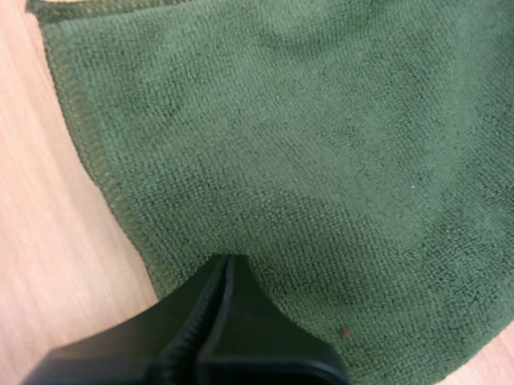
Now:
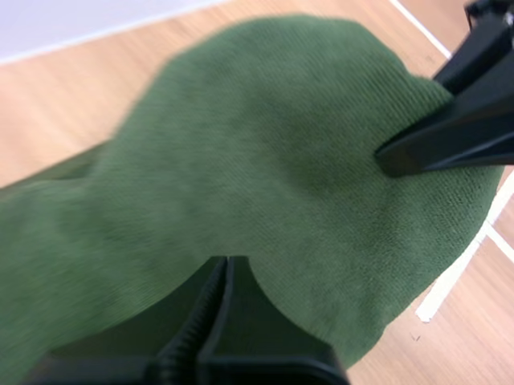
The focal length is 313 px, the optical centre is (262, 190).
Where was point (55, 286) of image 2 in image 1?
[339, 77]
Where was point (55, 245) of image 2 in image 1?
[345, 39]
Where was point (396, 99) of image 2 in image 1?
out of view
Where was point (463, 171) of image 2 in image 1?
out of view
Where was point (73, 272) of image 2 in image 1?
[357, 68]
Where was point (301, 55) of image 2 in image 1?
out of view
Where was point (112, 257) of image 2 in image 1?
[396, 62]
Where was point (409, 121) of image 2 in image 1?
out of view
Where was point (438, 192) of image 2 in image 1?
out of view
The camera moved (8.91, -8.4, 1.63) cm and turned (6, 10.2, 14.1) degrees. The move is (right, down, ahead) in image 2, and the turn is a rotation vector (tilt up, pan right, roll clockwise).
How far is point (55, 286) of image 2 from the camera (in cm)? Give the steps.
Match in image 1: (339, 77)
Lens distortion: small
With the camera's turn undone = (339, 77) rotated by (-6, -10.2, -14.1) degrees = (257, 107)
Disparity in x = 257 − 55 = 202 px
Pixels from centre = 257 − 262 = -5 px
Depth = (focal length × move right − pixels from centre × move ahead) ÷ disparity = (313 × 8.91 − (-5) × 1.63) ÷ 202 = (2788.83 − (-8.15)) ÷ 202 = 2796.98 ÷ 202 = 13.8 cm
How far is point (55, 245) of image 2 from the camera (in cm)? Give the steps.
Match in image 1: (345, 39)
Lens distortion: small
With the camera's turn undone = (345, 39) rotated by (-6, -10.2, -14.1) degrees = (253, 72)
Disparity in x = 253 − 55 = 198 px
Pixels from centre = 253 − 262 = -9 px
Depth = (focal length × move right − pixels from centre × move ahead) ÷ disparity = (313 × 8.91 − (-9) × 1.63) ÷ 198 = (2788.83 − (-14.67)) ÷ 198 = 2803.5 ÷ 198 = 14.2 cm
